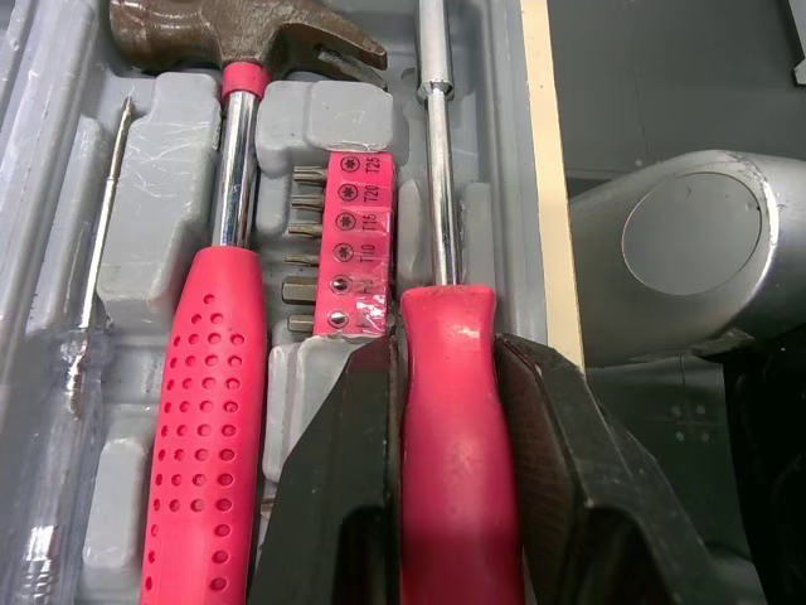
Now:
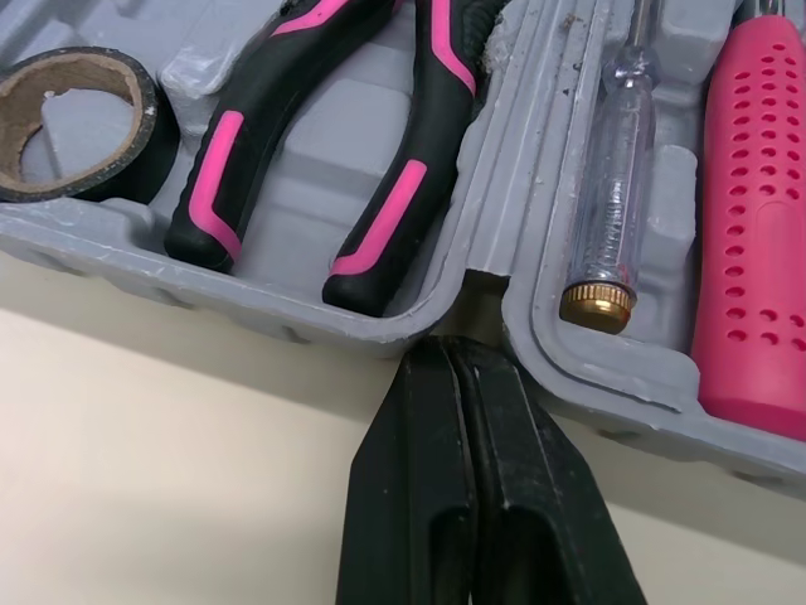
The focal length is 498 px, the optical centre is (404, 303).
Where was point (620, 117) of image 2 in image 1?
[45, 432]
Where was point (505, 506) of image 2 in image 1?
on the gripper
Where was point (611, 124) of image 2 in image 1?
[30, 447]
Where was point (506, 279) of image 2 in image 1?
out of view
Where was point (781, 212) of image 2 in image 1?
[184, 533]
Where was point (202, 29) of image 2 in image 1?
out of view
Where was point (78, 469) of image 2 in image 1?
out of view
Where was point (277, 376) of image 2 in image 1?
out of view
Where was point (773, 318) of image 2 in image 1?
out of view
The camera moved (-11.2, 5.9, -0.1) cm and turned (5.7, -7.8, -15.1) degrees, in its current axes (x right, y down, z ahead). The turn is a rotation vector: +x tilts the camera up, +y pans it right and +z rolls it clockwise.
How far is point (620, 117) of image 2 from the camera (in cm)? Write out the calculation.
In image 1: (45, 432)
Lens distortion: small
With the camera's turn undone = (45, 432) rotated by (-5.7, 7.8, 15.1) degrees = (108, 388)
Shift in x = 108 - 620 = -512 px
Pixels from centre = 108 - 404 = -296 px
Depth = (focal length × move right - pixels from centre × move ahead) / shift = (498 × (-11.2) - (-296) × (-0.1)) / (-512) = (-5577.6 - 29.6) / (-512) = -5607.2 / (-512) = 11.0 cm
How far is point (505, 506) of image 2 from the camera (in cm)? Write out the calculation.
In image 1: it moves with the camera, so can't triangulate
Depth by eye ≈ 5.5 cm
